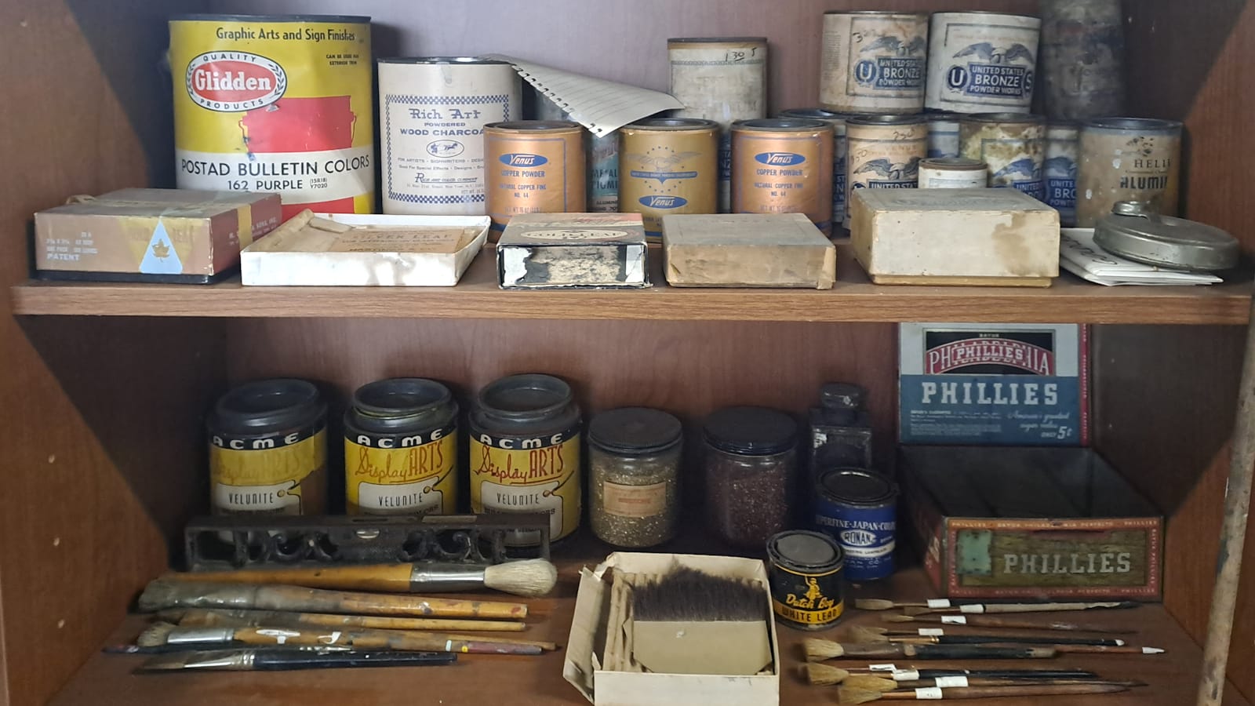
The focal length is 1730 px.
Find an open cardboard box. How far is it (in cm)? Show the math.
Position in the image: (663, 682)
Opposite edges: (572, 630), (778, 660)
Size in the image = sqrt((778 - 572)^2 + (660 - 630)^2) = 208 px
True size: about 10.4 cm
Distance from the camera = focal length * true size / size in the image = 1730 * 10.4 / 208 = 86.5 cm
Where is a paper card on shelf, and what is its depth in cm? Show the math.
Position in the image: (593, 97)
Opposite edges: (485, 56), (681, 107)
Size in the image = sqrt((681 - 485)^2 + (107 - 56)^2) = 203 px
True size: about 11.3 cm
Distance from the camera = focal length * true size / size in the image = 1730 * 11.3 / 203 = 96.3 cm
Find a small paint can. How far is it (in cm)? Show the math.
Position in the image: (275, 108)
Opposite edges: (169, 43), (373, 169)
Size in the image = sqrt((373 - 169)^2 + (169 - 43)^2) = 240 px
True size: about 12.9 cm
Distance from the camera = focal length * true size / size in the image = 1730 * 12.9 / 240 = 93.0 cm
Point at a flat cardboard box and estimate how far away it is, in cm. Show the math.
Position in the image: (365, 252)
Opposite edges: (240, 261), (486, 239)
Size in the image = sqrt((486 - 240)^2 + (261 - 239)^2) = 247 px
True size: about 12.3 cm
Distance from the camera = focal length * true size / size in the image = 1730 * 12.3 / 247 = 86.1 cm
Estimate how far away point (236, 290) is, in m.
0.850
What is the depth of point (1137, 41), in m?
0.983
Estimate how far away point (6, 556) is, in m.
0.849
